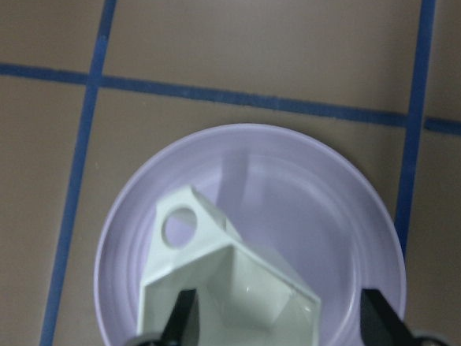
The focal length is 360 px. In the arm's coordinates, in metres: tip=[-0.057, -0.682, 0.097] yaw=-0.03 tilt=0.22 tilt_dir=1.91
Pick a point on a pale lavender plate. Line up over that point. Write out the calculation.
Pale lavender plate: at (332, 206)
Where the gripper would land: (282, 286)
Error right in the image: about 0.034 m
Error up in the image: about 0.039 m
Image right, in the arm's axes = (cos(yaw), sin(yaw)) = (cos(-0.03), sin(-0.03)) = (1.000, -0.030)
Image up, in the arm's axes = (-sin(yaw), cos(yaw)) = (0.030, 1.000)
Move = error right * image right + error up * image up = 0.034 * (1.000, -0.030) + 0.039 * (0.030, 1.000) = (0.035, 0.038) m
Target = tip + move = (-0.057, -0.682) + (0.035, 0.038) = (-0.022, -0.644) m
Length of the move = sqrt(0.035^2 + 0.038^2) = 0.052 m
Lined up before moving (within 0.02 m)? 0.052 >= 0.02, so no
